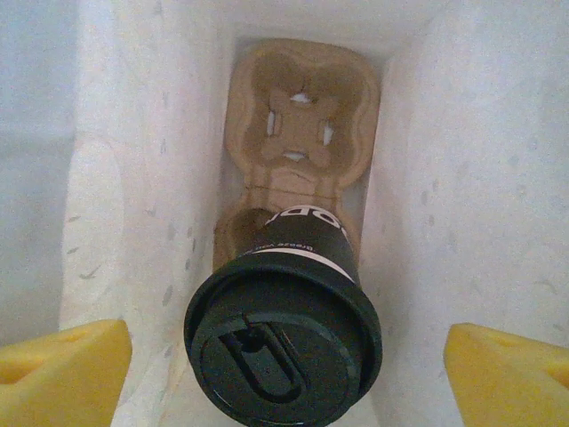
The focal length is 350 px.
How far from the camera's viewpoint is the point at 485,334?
0.267ft

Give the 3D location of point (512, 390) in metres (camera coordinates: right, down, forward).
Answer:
(0.045, 0.035, 0.068)

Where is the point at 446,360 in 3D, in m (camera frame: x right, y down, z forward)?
(0.045, 0.040, 0.095)

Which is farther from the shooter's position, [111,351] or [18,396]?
[111,351]

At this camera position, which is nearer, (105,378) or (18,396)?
(18,396)

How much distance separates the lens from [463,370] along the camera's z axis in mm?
85

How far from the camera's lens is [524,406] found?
0.213ft

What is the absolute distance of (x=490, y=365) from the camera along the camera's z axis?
7.5 cm

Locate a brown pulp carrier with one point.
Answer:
(300, 116)

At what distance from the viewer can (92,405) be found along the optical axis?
0.078 meters

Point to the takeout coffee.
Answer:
[283, 342]

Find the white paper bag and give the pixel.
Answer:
(133, 178)

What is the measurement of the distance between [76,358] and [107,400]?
0.020 m

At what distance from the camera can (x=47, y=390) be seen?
6.4cm

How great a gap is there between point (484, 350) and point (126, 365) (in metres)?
0.089

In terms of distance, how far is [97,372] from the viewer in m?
0.080

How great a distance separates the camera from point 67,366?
69mm

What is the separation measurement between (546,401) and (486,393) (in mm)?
18
